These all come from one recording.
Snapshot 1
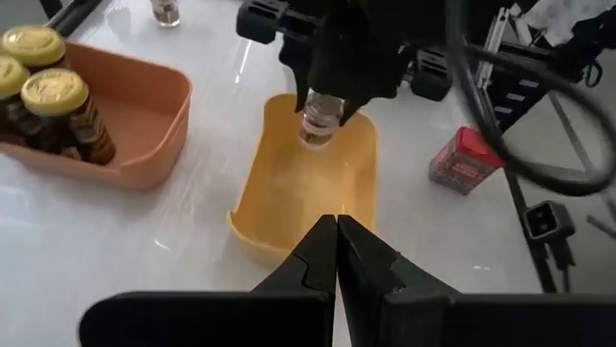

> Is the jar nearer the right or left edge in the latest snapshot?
left
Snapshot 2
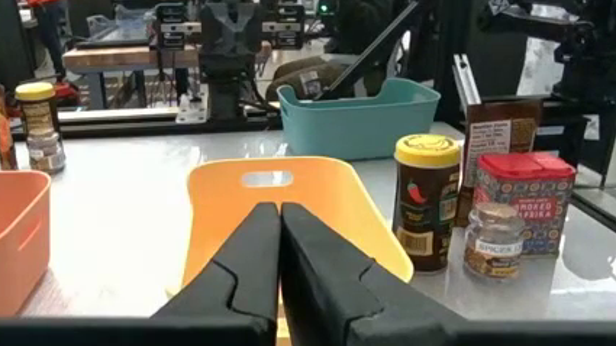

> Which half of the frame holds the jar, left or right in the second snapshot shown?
right
